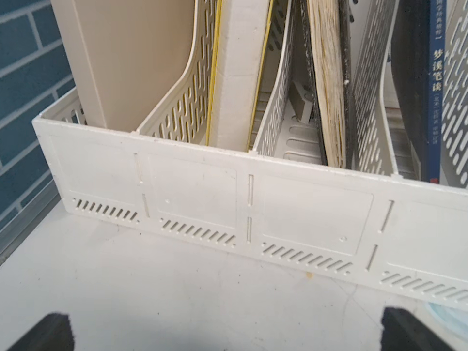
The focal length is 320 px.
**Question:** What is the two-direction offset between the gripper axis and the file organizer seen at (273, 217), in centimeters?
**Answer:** Move the gripper 3.3 cm right and 5.9 cm down.

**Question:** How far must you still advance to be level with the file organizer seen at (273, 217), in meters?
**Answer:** Close to 0.108 m.

